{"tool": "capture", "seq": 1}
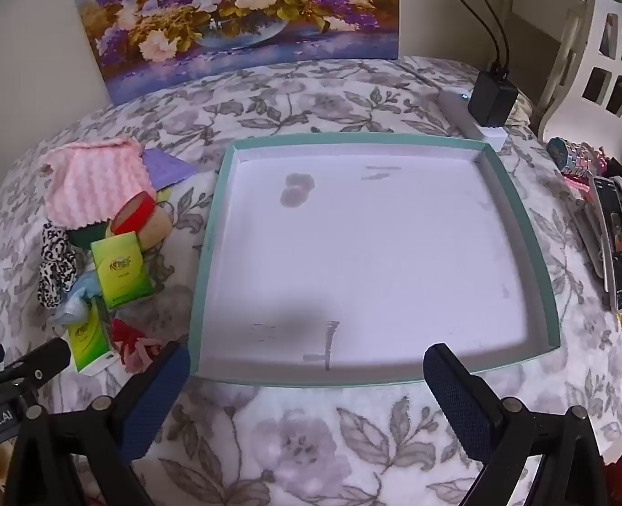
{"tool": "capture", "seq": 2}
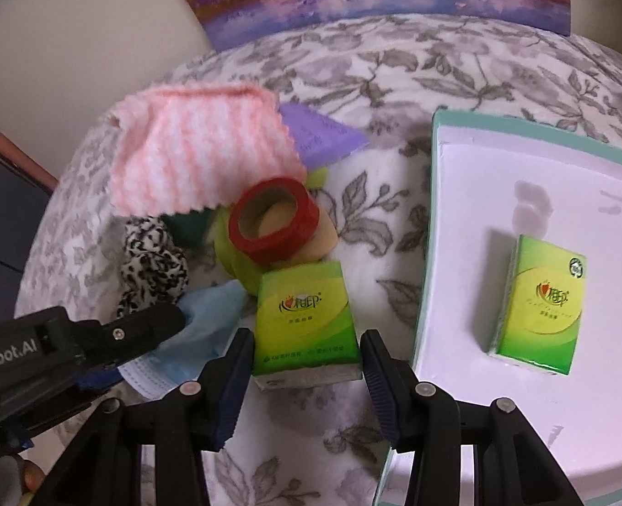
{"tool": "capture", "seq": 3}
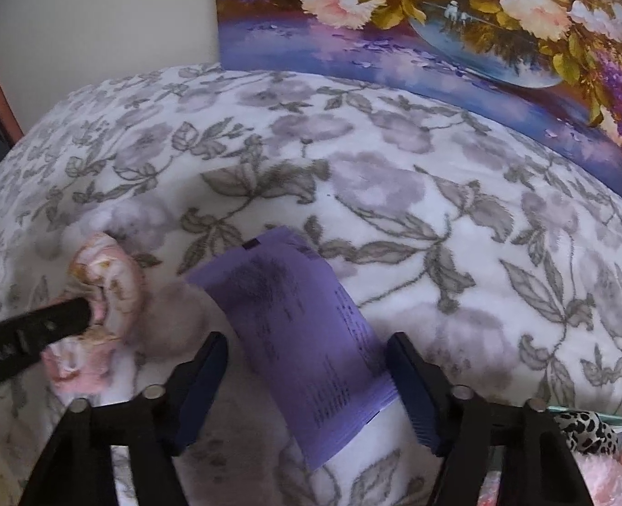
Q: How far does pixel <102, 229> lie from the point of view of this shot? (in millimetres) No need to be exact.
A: 159 millimeters
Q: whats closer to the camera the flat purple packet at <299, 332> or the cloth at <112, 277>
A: the flat purple packet
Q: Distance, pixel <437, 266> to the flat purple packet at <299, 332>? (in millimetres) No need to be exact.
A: 90 millimeters
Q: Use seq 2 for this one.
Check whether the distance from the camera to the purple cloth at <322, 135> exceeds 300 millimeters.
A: no
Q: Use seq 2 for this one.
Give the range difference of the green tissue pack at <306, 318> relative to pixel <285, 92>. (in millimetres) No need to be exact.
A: -143 millimeters
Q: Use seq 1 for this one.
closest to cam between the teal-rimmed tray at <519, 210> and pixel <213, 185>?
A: the teal-rimmed tray at <519, 210>
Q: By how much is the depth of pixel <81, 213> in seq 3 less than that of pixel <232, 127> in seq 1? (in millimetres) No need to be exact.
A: 163 millimeters
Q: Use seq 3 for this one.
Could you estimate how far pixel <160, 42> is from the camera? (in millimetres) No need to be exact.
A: 323 millimeters
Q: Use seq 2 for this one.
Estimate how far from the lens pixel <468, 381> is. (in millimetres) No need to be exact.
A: 121 millimeters
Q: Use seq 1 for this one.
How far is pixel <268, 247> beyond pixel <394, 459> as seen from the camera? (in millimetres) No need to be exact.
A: 88 millimeters
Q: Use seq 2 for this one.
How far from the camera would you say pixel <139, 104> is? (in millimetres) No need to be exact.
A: 150 millimeters
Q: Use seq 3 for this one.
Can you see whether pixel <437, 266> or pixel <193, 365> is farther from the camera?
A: pixel <437, 266>
